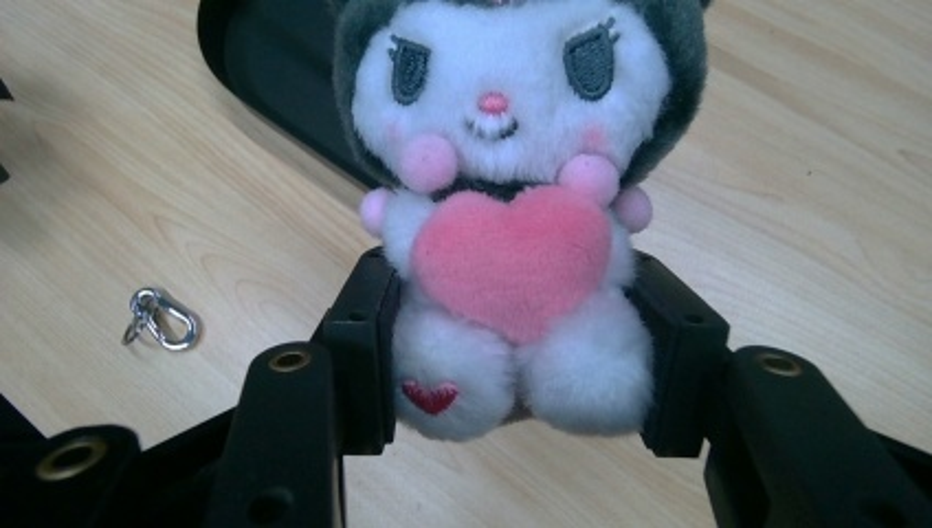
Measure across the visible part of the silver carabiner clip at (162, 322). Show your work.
Real size ≈ 2.9 cm
Edge pixels: (160, 342), (166, 294)
Size in the image = sqrt((166 - 160)^2 + (342 - 294)^2) = 48 px
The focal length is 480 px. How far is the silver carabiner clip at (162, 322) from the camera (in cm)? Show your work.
Depth = focal length * real size / size in the image = 480 * 2.9 / 48 = 29.0 cm
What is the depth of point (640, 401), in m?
0.07
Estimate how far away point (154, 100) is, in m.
0.33
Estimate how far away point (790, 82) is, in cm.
29.0
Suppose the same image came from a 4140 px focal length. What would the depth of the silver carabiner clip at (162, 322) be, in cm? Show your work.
Depth = focal length * real size / size in the image = 4140 * 2.9 / 48 = 250.1 cm
